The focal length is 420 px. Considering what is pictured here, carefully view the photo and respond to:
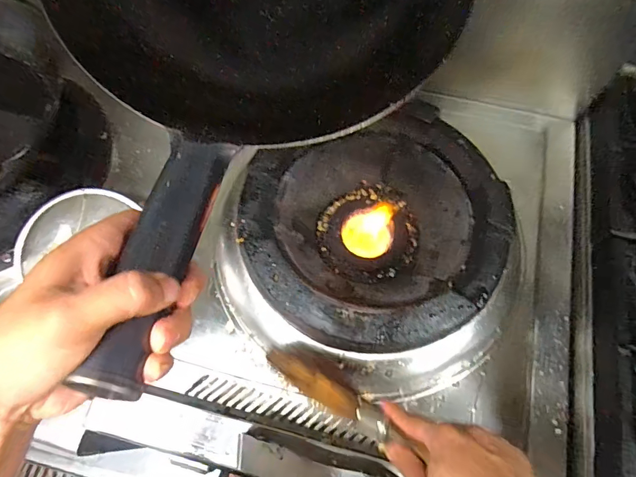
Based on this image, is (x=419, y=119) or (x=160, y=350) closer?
(x=160, y=350)

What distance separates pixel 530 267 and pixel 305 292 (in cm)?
36.9

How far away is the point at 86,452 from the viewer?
1.856 ft

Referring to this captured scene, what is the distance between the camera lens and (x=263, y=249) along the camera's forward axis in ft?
1.852

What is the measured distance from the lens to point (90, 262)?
0.215 m

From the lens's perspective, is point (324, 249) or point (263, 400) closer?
point (263, 400)

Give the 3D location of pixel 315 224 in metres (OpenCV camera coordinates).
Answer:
(-0.004, -0.023, 0.698)

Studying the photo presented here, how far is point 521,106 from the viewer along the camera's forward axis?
0.784 m

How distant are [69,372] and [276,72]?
370mm

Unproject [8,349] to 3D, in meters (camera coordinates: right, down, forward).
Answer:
(-0.137, 0.049, 0.187)

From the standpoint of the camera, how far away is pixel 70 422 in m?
0.546

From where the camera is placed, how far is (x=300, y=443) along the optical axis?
569mm

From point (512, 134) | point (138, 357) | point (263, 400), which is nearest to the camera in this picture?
point (138, 357)

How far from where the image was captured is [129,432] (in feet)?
1.919

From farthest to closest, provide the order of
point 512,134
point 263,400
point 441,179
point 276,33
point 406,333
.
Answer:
point 512,134
point 441,179
point 263,400
point 406,333
point 276,33

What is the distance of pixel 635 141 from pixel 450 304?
44.1cm

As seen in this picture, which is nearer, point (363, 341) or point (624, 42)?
point (363, 341)

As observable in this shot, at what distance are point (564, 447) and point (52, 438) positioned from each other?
0.646m

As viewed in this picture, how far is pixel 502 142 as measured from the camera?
77.1 cm

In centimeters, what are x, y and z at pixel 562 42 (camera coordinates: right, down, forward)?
(43.9, -35.2, 75.6)

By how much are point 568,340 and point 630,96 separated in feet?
1.370

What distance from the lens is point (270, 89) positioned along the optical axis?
468mm

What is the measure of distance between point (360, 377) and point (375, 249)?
22.5cm
